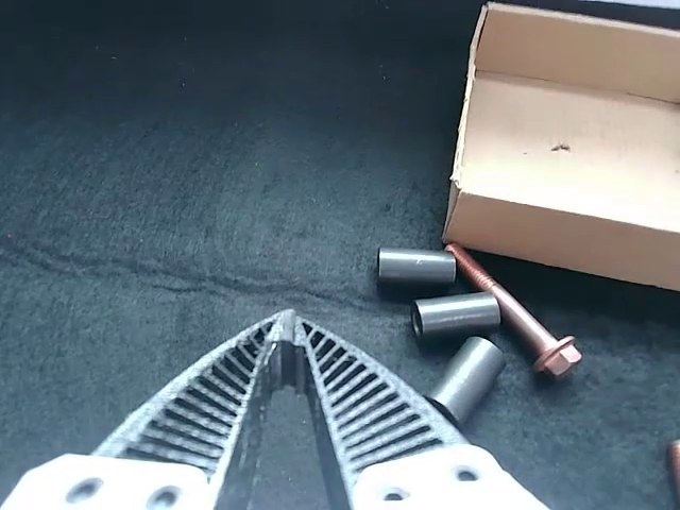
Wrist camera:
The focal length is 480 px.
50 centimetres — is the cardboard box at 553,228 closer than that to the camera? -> Yes.
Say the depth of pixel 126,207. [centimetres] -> 23.4 centimetres.
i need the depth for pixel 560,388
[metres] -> 0.191 metres.
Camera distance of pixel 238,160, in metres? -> 0.255 metres.
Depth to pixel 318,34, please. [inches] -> 12.7 inches.
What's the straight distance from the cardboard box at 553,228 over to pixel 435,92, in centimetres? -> 12.8 centimetres.
